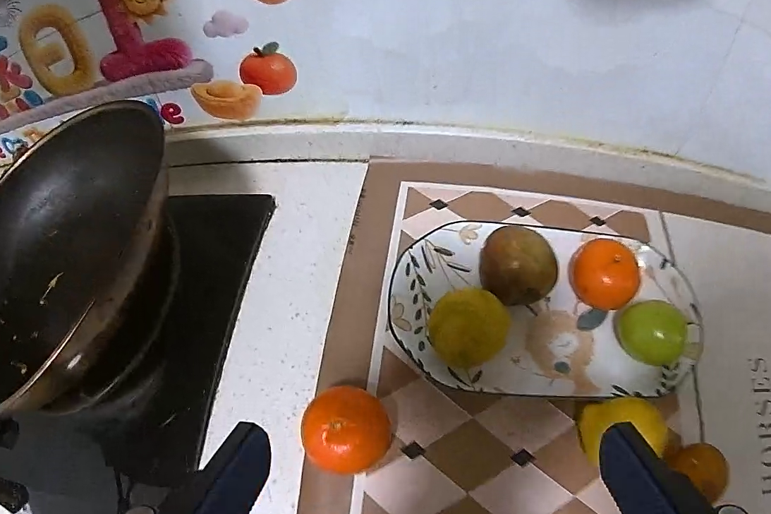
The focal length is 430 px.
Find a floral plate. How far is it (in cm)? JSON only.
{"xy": [561, 350], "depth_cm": 34.8}
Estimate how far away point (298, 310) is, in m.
0.371
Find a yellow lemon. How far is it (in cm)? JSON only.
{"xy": [466, 324], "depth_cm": 30.2}
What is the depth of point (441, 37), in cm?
33.4
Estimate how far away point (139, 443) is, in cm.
29.9
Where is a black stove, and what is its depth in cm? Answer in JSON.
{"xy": [78, 468], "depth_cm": 28.0}
